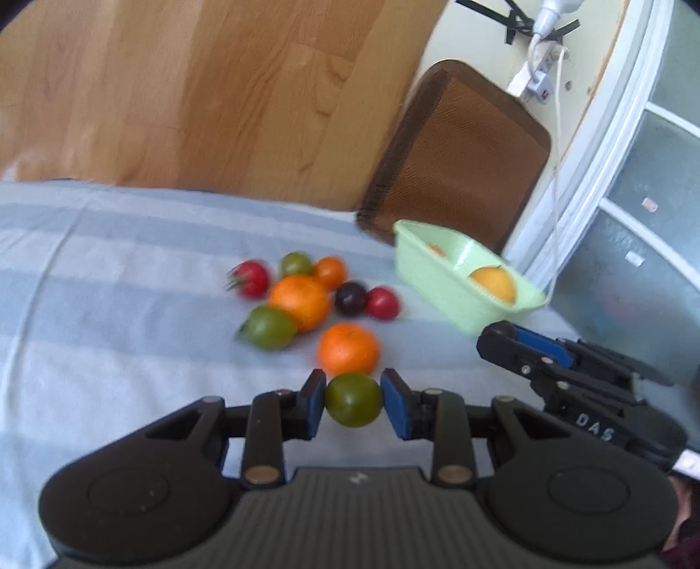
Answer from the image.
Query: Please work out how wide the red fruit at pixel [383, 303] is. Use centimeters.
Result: 2.7 cm
